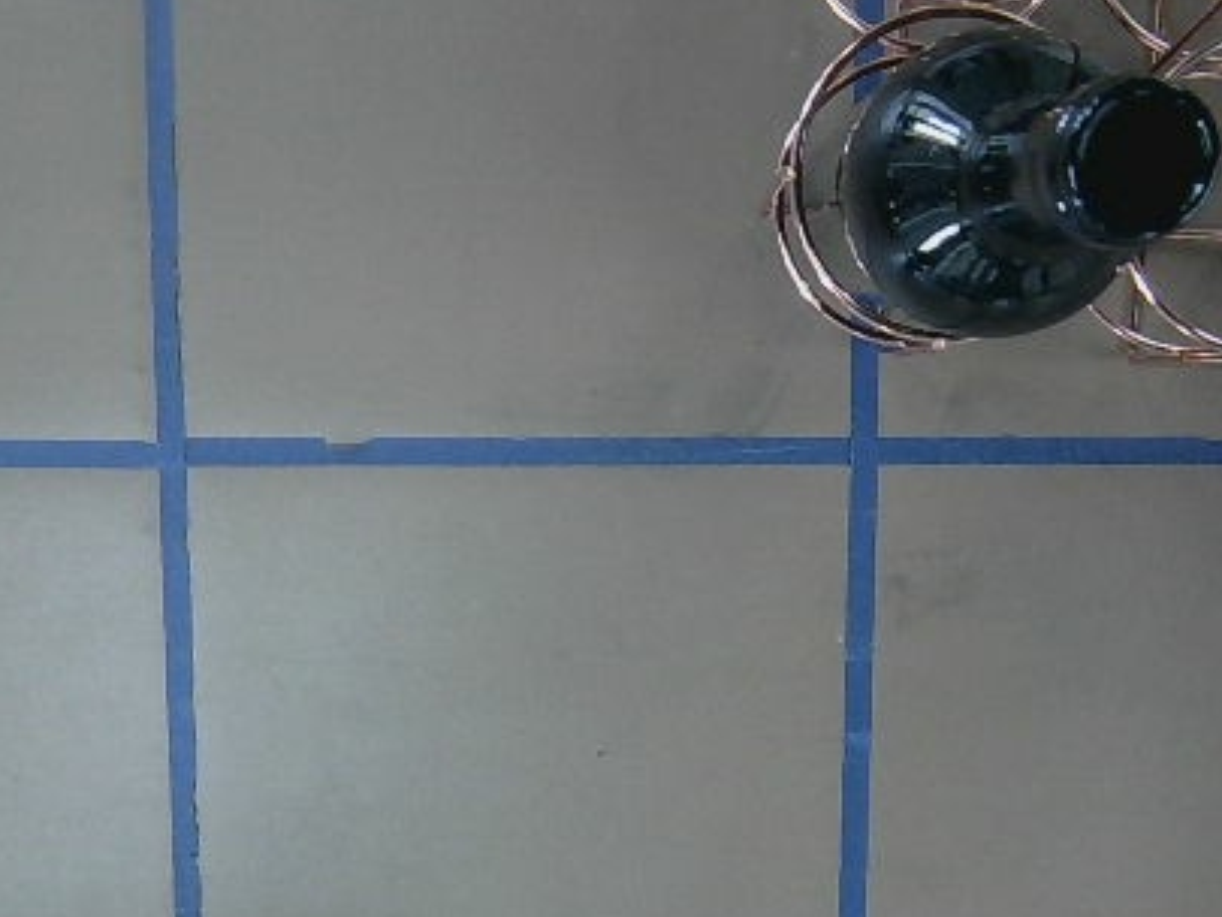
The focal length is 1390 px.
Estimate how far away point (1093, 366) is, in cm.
48.2
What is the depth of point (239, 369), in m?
0.486
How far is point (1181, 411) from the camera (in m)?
0.483
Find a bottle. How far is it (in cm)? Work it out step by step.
Position in the image: (1012, 170)
Edge pixels: (959, 336), (1073, 50)
Size in pixels = sqrt((1073 - 959)^2 + (336 - 50)^2) = 308 px
Real size: about 6.8 cm
Distance = focal length * real size / size in pixels = 1390 * 6.8 / 308 = 30.7 cm
